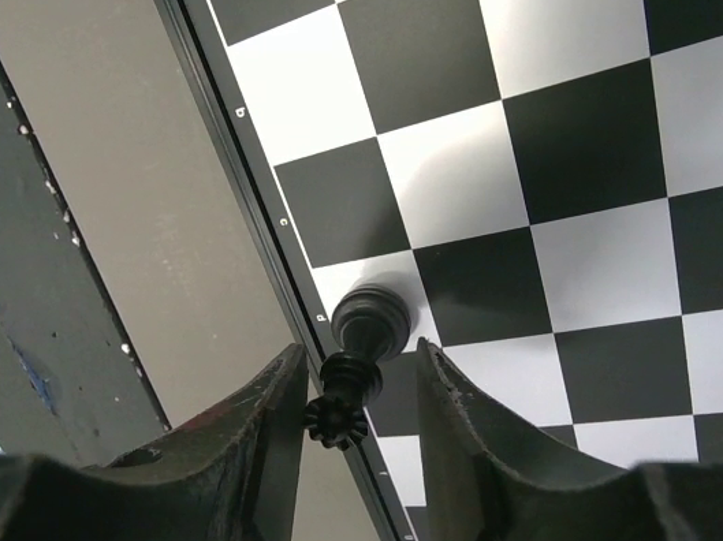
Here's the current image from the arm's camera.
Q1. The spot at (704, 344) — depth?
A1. In this image, the depth of the spot at (704, 344) is roughly 14.9 centimetres.

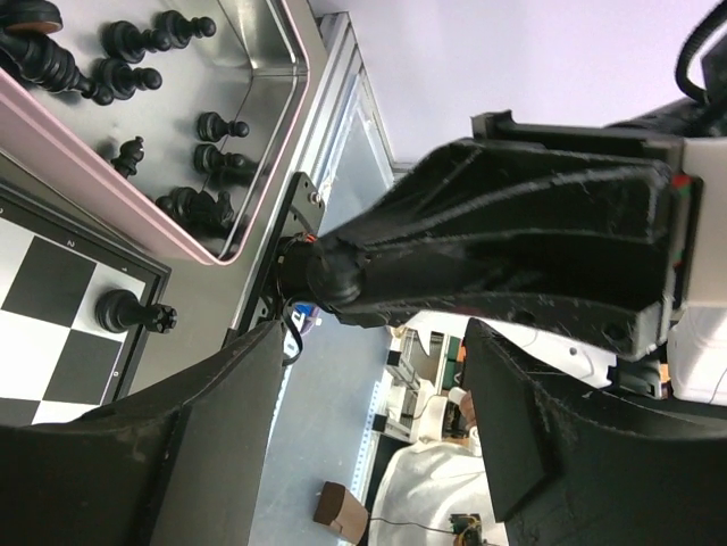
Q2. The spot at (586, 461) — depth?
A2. In this image, the depth of the spot at (586, 461) is roughly 6.1 centimetres.

